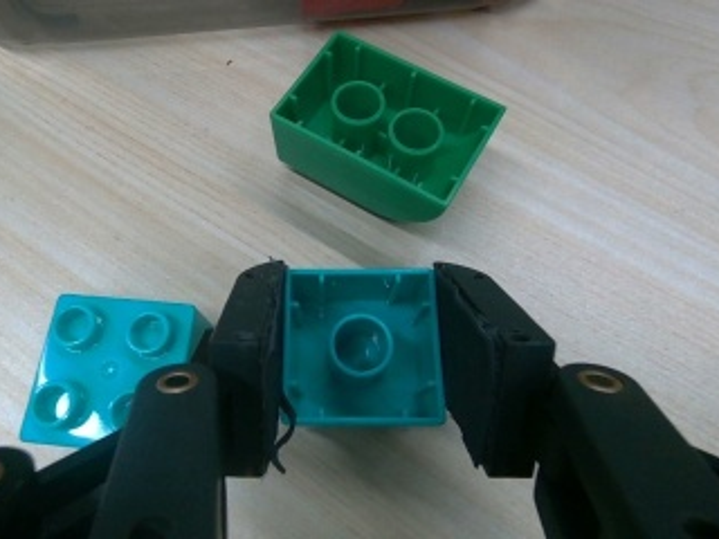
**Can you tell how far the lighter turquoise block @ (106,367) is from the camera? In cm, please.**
9.8

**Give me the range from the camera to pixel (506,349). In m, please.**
0.073

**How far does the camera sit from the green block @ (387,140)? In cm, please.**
11.9

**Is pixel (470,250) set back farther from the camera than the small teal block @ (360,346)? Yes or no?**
Yes.

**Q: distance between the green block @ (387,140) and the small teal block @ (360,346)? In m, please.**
0.053

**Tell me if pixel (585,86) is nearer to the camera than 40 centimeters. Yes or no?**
Yes.

